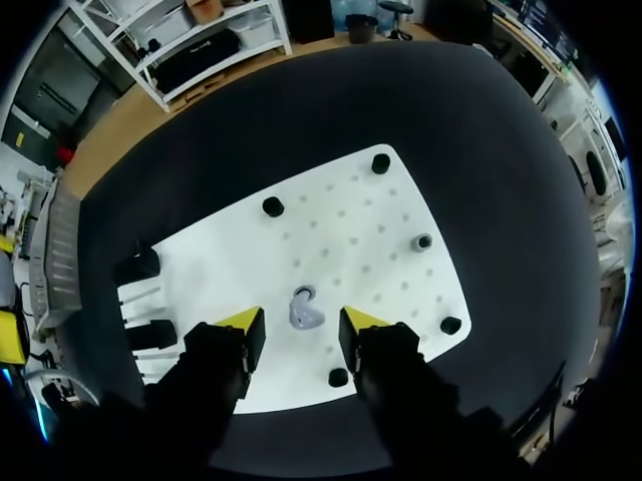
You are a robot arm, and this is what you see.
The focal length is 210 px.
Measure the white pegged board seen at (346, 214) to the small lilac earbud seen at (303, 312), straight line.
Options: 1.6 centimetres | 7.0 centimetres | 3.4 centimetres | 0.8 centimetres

7.0 centimetres

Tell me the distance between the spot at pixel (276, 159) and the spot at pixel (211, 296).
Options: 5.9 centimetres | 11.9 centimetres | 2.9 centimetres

11.9 centimetres

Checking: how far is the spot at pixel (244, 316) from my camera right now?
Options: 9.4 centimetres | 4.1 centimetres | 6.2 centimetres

9.4 centimetres

